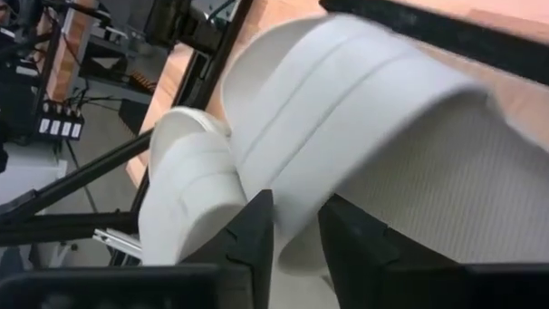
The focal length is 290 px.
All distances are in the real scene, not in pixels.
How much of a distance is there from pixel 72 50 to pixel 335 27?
145.5cm

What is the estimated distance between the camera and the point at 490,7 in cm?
25.5

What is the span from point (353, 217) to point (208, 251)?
0.132ft

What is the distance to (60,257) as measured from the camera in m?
3.139

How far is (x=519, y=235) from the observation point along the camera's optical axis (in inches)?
4.38

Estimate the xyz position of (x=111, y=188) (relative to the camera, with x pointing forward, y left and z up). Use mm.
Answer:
(2694, 1494, -316)

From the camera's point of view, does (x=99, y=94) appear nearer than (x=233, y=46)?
No

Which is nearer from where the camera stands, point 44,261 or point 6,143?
point 6,143

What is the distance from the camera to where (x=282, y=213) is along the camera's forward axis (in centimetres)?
10.5

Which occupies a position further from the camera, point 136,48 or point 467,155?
point 136,48

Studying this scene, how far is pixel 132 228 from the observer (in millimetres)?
539

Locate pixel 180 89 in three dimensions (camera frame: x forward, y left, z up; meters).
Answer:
(0.536, 0.171, 0.119)

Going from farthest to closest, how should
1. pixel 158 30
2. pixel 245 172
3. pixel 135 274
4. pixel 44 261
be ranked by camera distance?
pixel 44 261, pixel 158 30, pixel 245 172, pixel 135 274

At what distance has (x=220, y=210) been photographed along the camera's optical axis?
5.69 inches

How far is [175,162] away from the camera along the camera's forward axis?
17.3cm

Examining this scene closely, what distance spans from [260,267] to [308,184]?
0.039 m

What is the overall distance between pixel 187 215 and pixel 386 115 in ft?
0.349

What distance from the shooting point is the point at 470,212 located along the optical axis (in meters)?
0.119

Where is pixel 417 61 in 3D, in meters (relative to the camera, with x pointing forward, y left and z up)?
(0.100, -0.049, 0.032)

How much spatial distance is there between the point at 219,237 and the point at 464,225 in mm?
104

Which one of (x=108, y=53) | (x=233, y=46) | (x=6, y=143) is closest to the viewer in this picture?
(x=233, y=46)

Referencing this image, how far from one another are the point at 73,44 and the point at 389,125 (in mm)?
1486

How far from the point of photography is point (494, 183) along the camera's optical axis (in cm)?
11.6
